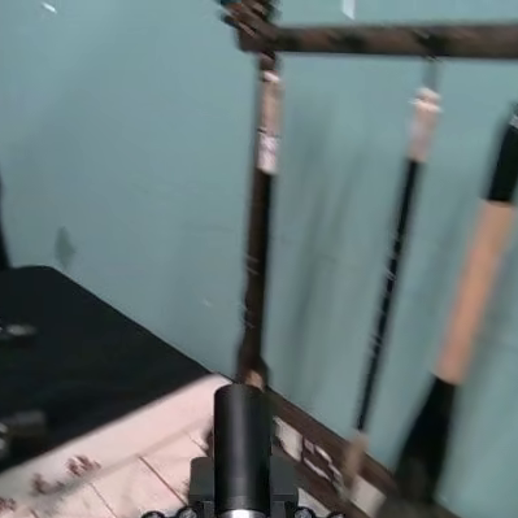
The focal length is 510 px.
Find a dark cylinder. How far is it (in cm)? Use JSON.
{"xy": [242, 405], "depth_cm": 16.9}
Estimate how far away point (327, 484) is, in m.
0.35
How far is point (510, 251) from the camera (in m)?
0.32
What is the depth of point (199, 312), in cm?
58.2
